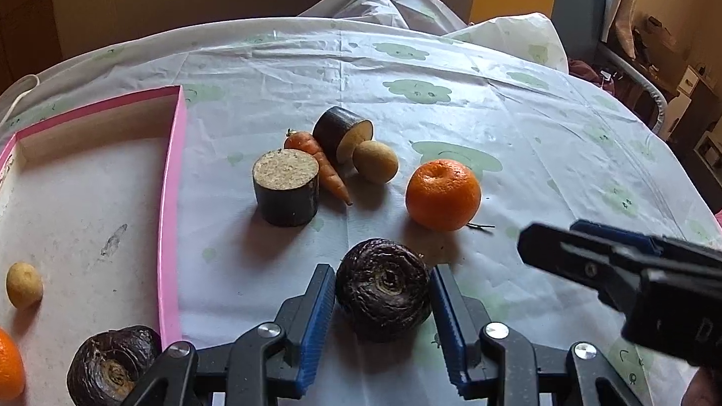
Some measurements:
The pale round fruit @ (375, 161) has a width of 0.028 m.
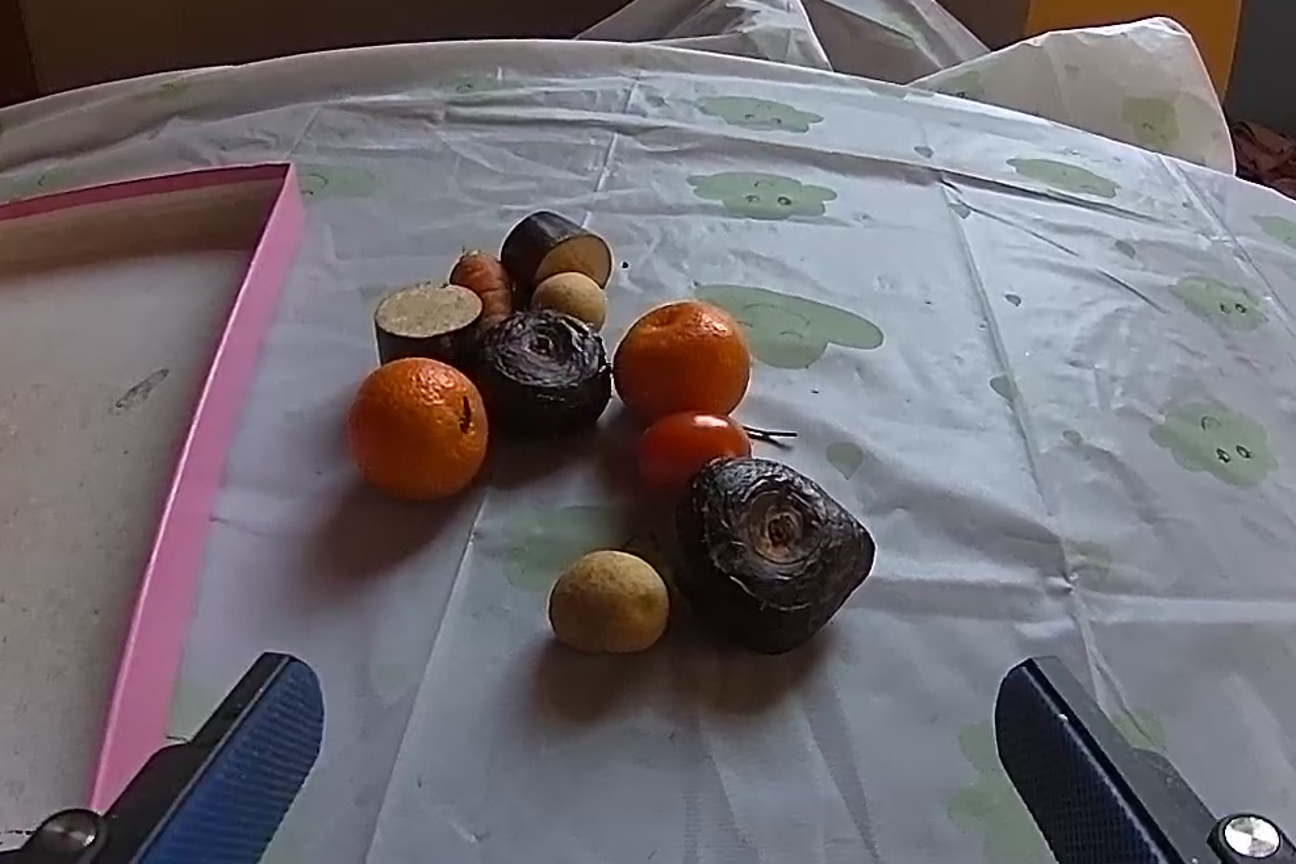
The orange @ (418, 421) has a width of 0.038 m.
